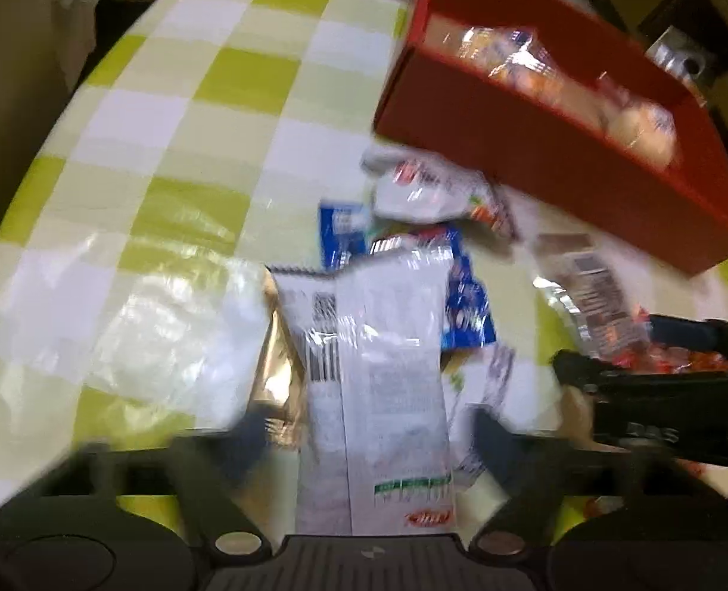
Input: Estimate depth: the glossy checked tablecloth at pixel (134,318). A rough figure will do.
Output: Roughly 18 cm.
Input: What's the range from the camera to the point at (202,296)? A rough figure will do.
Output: Roughly 19 cm.
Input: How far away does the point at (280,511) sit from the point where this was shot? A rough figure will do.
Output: Roughly 17 cm.
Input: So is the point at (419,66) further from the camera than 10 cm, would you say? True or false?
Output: True.
